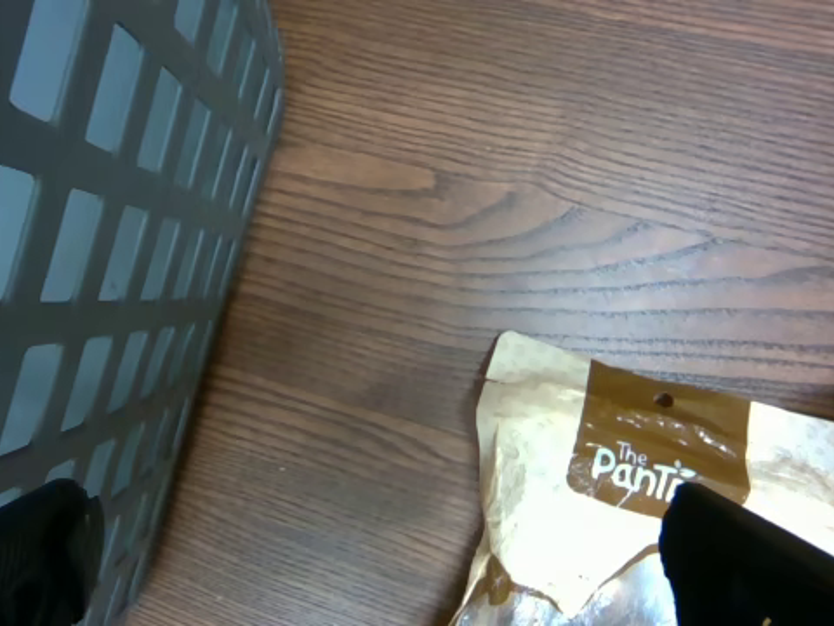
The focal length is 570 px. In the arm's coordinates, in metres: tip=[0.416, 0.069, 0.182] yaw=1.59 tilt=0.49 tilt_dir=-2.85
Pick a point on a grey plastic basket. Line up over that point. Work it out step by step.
Grey plastic basket: at (42, 133)
Where the gripper would land: (414, 389)
Offset right in the picture ≈ -0.073 m
Offset up in the picture ≈ 0.073 m
Picture right, in the arm's axes = (cos(yaw), sin(yaw)) = (cos(1.59), sin(1.59)) = (-0.019, 1.000)
Picture up, in the arm's axes = (-sin(yaw), cos(yaw)) = (-1.000, -0.019)
Move = offset right × picture right + offset up × picture up = -0.073 × (-0.019, 1.000) + 0.073 × (-1.000, -0.019) = (-0.072, -0.074) m
Goal = tip + move = (0.416, 0.069) + (-0.072, -0.074) = (0.344, -0.005) m
Distance to move = √((-0.072)² + (-0.074)²) = 0.103 m
Lined up already (within 0.02 m)? 0.103 ≥ 0.02, so no
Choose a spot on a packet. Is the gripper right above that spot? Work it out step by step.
Packet: at (598, 435)
Where the gripper would land: (414, 389)
Offset right in the picture ≈ 0.080 m
Offset up in the picture ≈ -0.015 m
Picture right, in the arm's axes = (cos(yaw), sin(yaw)) = (cos(1.59), sin(1.59)) = (-0.019, 1.000)
Picture up, in the arm's axes = (-sin(yaw), cos(yaw)) = (-1.000, -0.019)
Move = offset right × picture right + offset up × picture up = 0.080 × (-0.019, 1.000) + (-0.015) × (-1.000, -0.019) = (0.013, 0.080) m
Goal = tip + move = (0.416, 0.069) + (0.013, 0.080) = (0.429, 0.149) m
Distance to move = √(0.013² + 0.080²) = 0.081 m
Lined up (within 0.02 m)? 0.081 ≥ 0.02, so no
